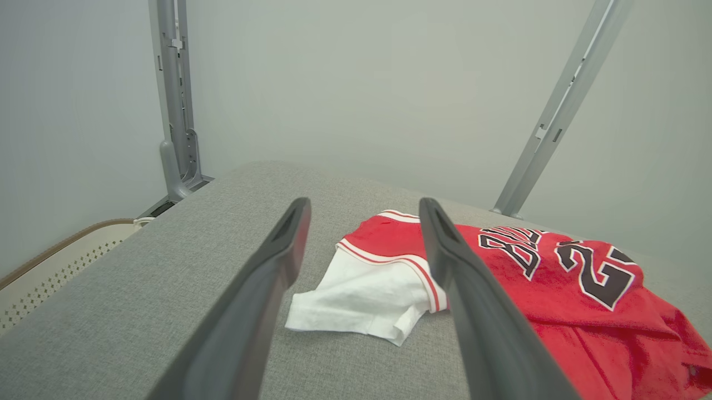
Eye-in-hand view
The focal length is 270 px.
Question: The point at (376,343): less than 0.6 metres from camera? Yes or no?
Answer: Yes

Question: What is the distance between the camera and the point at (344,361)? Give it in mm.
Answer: About 219 millimetres

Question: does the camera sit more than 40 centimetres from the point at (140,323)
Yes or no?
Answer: No

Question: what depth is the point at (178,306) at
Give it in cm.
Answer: About 23 centimetres

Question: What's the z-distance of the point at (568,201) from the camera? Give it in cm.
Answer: About 75 centimetres

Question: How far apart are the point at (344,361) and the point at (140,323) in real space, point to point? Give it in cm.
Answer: About 17 centimetres

